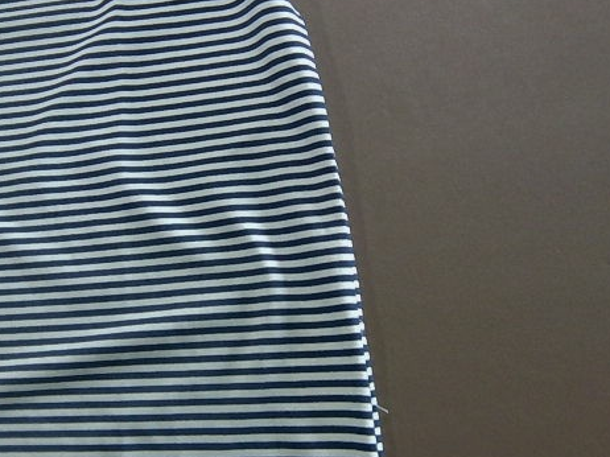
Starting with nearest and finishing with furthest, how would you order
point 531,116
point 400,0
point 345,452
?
1. point 345,452
2. point 531,116
3. point 400,0

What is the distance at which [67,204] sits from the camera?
12.11 inches

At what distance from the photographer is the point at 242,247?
0.286 m

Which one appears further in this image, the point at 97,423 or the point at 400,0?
the point at 400,0

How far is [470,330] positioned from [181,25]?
0.210 m

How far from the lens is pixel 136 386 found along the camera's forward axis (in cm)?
28.2

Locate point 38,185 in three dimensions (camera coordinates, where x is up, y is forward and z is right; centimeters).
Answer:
(2.2, 31.1, -13.5)

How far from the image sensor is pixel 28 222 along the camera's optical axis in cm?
30.9

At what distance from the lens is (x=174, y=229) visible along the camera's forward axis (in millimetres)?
293

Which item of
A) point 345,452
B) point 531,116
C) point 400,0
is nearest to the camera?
point 345,452

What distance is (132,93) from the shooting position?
0.315m

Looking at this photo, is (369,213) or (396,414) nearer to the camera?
(396,414)

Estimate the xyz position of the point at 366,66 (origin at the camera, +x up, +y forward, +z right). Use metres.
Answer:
(0.079, 0.299, 0.030)

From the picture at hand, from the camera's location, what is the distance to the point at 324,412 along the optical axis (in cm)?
26.4

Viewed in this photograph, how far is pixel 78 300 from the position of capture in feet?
0.968

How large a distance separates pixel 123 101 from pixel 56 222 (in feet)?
0.230

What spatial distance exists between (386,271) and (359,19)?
0.127 m

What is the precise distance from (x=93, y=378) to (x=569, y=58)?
0.266 meters

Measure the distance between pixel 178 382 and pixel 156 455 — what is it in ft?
0.108

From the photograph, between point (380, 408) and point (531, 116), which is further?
point (531, 116)

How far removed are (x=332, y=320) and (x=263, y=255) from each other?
0.143 feet

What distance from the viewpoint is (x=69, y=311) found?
0.967 feet

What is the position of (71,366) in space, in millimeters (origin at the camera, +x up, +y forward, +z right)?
(-64, 284, -108)
